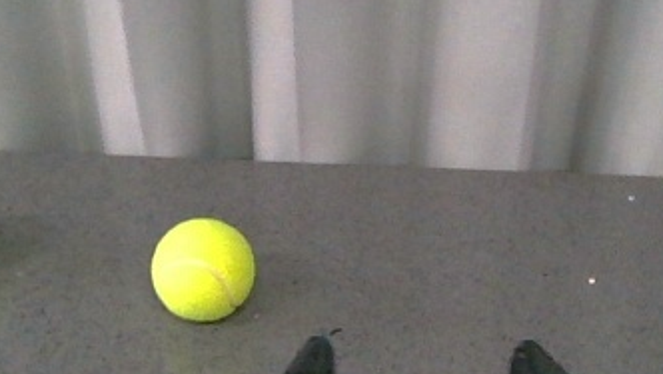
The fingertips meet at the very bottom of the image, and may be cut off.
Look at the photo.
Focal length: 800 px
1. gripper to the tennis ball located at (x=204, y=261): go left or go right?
Going by the photo, left.
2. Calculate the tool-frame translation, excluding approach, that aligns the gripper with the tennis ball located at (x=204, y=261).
Move 9.5 centimetres to the left and 22.5 centimetres down.
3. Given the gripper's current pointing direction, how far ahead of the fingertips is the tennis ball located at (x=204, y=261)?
Approx. 33.4 centimetres.
